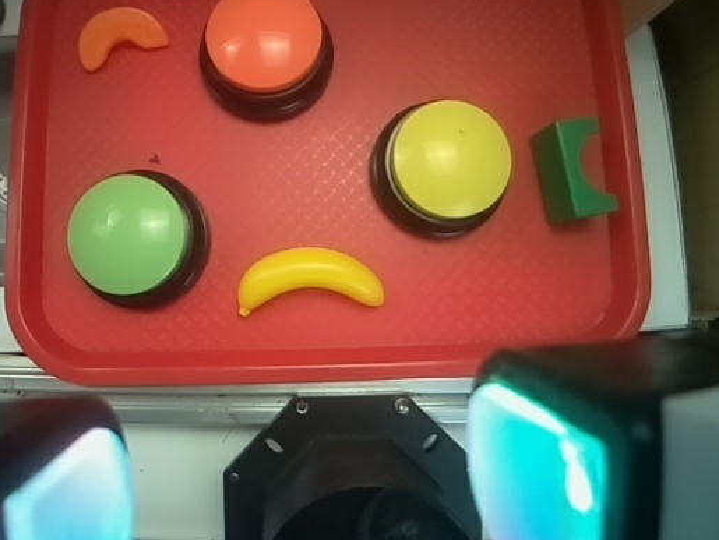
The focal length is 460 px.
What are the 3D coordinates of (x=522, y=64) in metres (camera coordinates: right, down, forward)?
(0.112, -0.139, 0.316)

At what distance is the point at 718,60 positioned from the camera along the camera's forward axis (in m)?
0.291

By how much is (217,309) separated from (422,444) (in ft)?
0.479

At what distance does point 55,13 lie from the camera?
0.902 feet

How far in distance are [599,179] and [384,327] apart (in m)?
0.172

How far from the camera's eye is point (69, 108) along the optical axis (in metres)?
0.275

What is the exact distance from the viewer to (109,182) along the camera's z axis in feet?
0.795

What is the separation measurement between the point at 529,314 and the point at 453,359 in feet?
0.198

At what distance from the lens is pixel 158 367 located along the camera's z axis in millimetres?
261

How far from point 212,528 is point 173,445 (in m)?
0.056

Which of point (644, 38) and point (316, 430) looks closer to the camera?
point (316, 430)

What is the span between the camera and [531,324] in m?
0.305

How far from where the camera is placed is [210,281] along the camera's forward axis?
27.9cm

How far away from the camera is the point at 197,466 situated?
27.3 centimetres

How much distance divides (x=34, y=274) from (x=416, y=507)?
0.843 ft

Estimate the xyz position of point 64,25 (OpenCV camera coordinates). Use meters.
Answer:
(-0.197, -0.166, 0.277)

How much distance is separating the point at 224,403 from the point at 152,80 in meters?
0.214

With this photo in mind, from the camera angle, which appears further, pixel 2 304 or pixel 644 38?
pixel 644 38

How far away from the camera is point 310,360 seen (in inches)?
10.88

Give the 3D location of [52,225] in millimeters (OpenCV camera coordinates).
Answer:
(-195, -28, 270)
